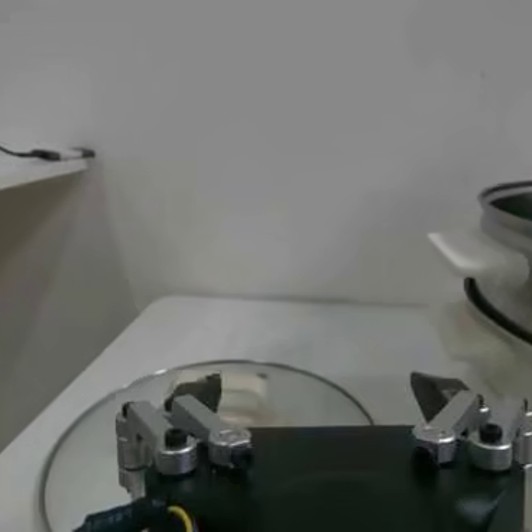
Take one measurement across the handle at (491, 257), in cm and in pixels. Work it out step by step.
Actual size ≈ 6.2 cm
Opposite edges: (435, 246), (529, 265)
Size in the image = √((529 − 435)² + (265 − 246)²) = 96 px
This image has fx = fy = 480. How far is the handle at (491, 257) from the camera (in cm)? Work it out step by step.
Distance = focal length × actual size ÷ size in the image = 480 × 6.2 ÷ 96 = 31.0 cm
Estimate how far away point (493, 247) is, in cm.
30.3
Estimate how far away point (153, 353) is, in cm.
57.4
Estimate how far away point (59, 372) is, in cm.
82.3
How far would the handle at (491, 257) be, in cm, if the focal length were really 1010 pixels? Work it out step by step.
Distance = focal length × actual size ÷ size in the image = 1010 × 6.2 ÷ 96 = 65.2 cm
